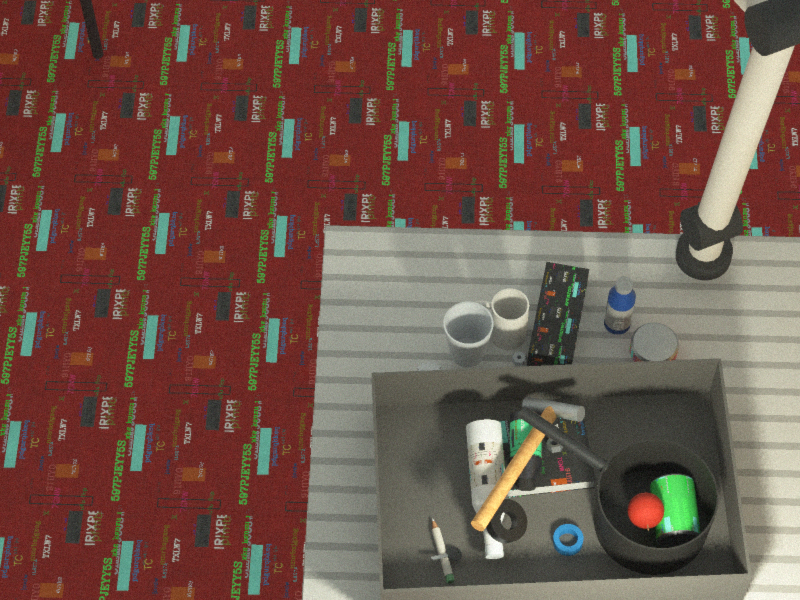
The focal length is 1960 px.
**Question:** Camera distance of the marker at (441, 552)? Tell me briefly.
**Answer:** Around 3.29 metres.

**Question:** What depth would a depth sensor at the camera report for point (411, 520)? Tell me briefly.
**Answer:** Close to 3.34 metres.

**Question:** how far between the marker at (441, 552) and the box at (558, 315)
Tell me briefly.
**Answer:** It comes to 0.49 metres.

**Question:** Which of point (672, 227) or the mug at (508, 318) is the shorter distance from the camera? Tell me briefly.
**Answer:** Closer: the mug at (508, 318)

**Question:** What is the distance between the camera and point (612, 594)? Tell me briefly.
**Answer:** Roughly 3.20 metres.

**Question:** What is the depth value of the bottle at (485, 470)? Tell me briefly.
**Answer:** It's 3.28 metres away.

